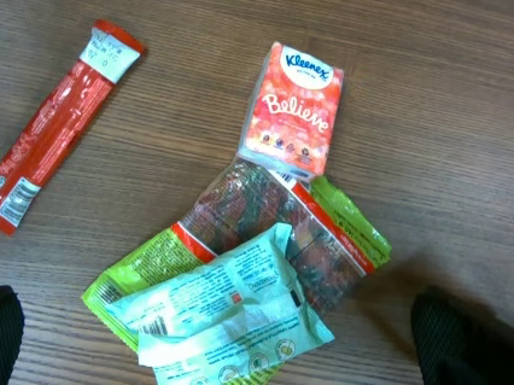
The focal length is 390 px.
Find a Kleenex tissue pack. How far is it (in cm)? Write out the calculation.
Position in the image: (291, 110)
Edge pixels: (253, 99), (333, 126)
Span in the image = sqrt((333 - 253)^2 + (126 - 99)^2) = 84 px
Actual span: about 5.2 cm
Distance from the camera = focal length * actual span / span in the image = 390 * 5.2 / 84 = 24.1 cm
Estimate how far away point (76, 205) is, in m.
0.27
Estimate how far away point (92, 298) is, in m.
0.26
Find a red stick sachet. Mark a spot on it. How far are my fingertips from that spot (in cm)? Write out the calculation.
Where the fingertips would meet: pixel (216, 307), depth: about 9.5 cm
Red stick sachet: pixel (54, 123), depth: about 24.6 cm
Forward = object depth - fingertip depth = 24.6 - 9.5 = 15.1 cm
Right of the fingertips: about -10.3 cm
Down from the fingertips: about -6.2 cm
Total distance = sqrt(forward^2 + right^2 + down^2) = sqrt(15.1^2 + (-10.3)^2 + (-6.2)^2) = 19.3 cm
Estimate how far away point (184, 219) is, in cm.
25.5
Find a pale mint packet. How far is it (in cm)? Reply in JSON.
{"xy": [231, 311], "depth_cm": 23.4}
